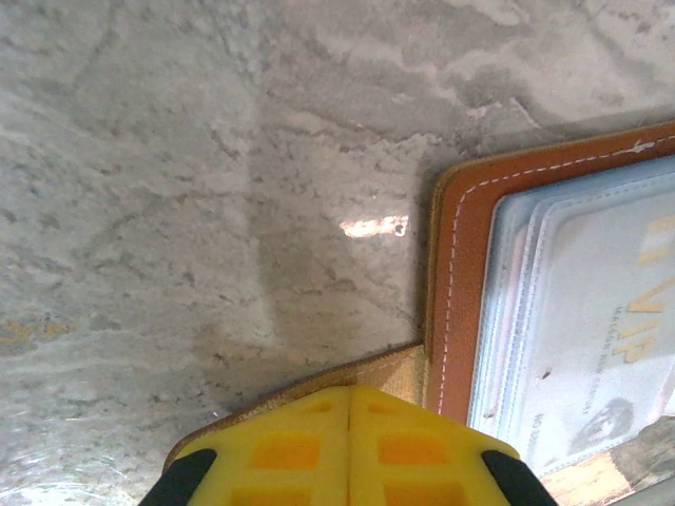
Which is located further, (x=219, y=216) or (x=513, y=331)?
(x=513, y=331)

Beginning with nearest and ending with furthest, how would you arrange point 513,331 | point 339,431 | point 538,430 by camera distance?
point 339,431, point 513,331, point 538,430

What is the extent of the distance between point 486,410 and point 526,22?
0.276ft

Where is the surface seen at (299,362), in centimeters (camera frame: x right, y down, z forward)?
(-0.9, 2.2, 8.4)

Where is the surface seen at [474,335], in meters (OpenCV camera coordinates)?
(0.028, 0.018, 0.090)

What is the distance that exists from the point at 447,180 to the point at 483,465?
4.4cm

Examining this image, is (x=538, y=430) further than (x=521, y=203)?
Yes

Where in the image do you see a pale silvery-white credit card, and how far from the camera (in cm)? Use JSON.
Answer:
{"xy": [600, 327], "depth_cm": 9.5}

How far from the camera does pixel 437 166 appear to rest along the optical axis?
0.238 ft

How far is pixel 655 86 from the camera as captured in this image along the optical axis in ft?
0.266

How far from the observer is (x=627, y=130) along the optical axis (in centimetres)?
8.4

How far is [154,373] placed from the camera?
7.3 centimetres

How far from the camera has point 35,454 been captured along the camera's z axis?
7.3 centimetres

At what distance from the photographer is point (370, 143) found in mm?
66

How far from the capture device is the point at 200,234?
0.064 metres

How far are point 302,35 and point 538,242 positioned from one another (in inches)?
2.17

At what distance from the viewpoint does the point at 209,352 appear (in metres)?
0.075

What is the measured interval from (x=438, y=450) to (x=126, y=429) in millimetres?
57
